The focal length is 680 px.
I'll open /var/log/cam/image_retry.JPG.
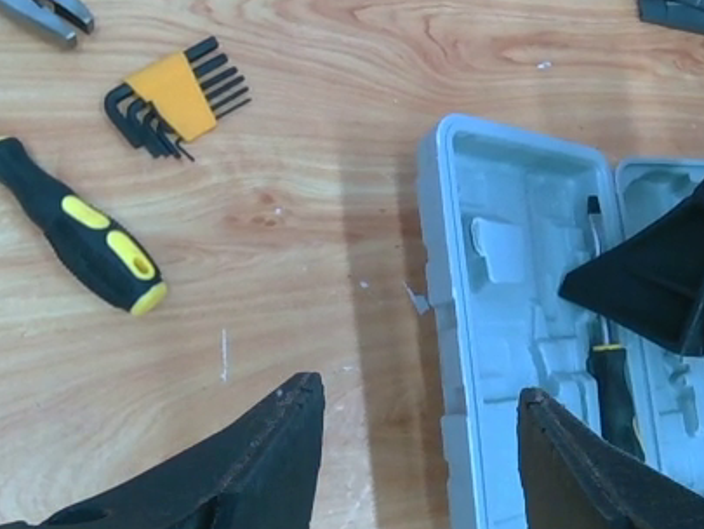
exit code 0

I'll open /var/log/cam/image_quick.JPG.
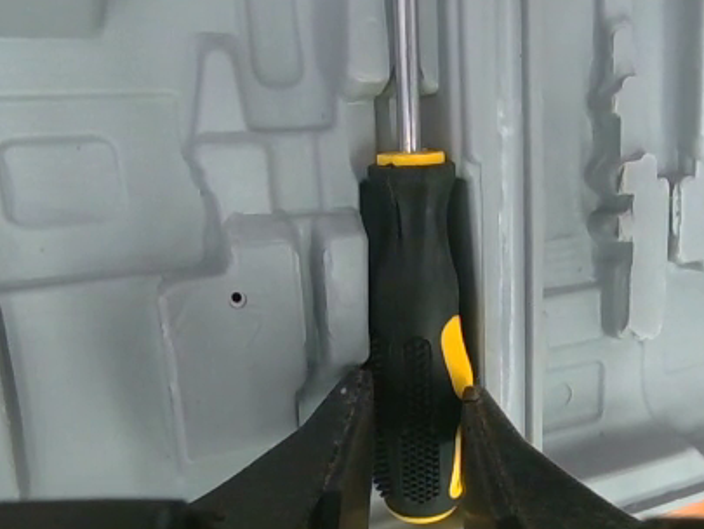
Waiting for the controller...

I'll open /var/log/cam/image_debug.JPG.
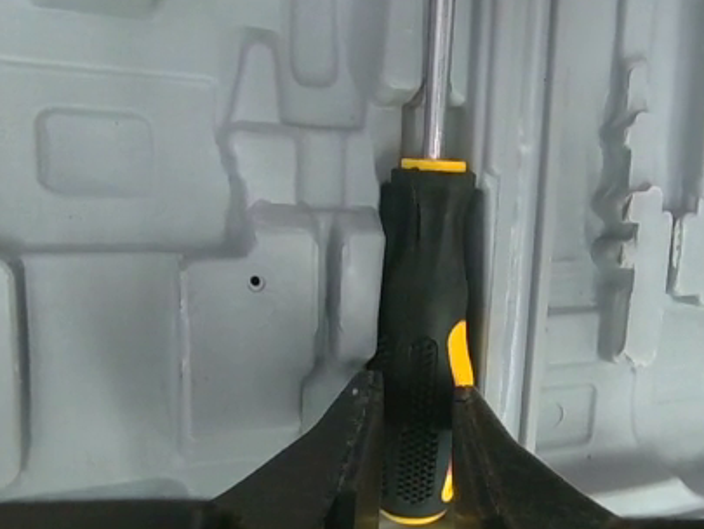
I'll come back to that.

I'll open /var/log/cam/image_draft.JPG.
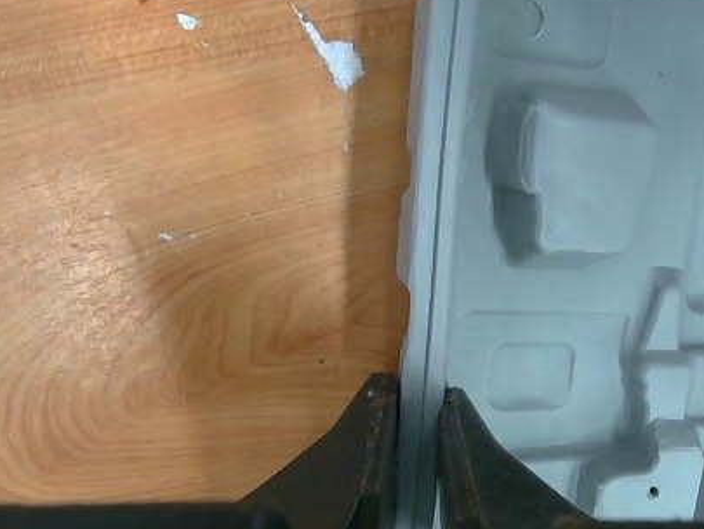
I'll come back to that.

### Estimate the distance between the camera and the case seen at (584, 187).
Approx. 5.1 in

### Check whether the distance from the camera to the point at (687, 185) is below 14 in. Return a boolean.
True

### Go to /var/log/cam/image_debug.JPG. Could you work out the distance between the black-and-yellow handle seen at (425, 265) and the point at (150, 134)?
Approx. 2.4 in

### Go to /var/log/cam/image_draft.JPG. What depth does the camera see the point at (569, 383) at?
Approx. 5.9 in

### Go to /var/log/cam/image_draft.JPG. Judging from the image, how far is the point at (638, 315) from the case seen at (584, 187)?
Approx. 1.6 in

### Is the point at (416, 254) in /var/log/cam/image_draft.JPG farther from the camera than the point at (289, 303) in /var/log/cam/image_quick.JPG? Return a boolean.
False

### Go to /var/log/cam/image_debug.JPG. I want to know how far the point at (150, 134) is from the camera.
Approx. 5.5 in

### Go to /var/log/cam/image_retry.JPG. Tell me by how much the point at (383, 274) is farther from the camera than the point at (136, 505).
Approx. 9.5 in

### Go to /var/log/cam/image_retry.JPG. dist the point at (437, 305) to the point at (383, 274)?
Approx. 1.7 in

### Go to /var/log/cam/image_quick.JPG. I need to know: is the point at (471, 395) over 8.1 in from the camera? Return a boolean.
False

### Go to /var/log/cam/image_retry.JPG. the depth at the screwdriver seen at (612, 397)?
Approx. 12.2 in

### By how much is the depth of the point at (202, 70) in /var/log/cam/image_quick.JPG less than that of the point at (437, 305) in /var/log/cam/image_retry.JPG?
5.8 in

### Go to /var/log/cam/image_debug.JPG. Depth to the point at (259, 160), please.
Approx. 5.8 in

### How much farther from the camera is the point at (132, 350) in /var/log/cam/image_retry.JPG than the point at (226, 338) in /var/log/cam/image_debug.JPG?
5.4 in

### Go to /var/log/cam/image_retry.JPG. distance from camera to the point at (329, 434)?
Approx. 11.7 in

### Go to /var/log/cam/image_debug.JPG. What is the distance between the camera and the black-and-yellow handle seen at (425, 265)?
Approx. 5.7 in

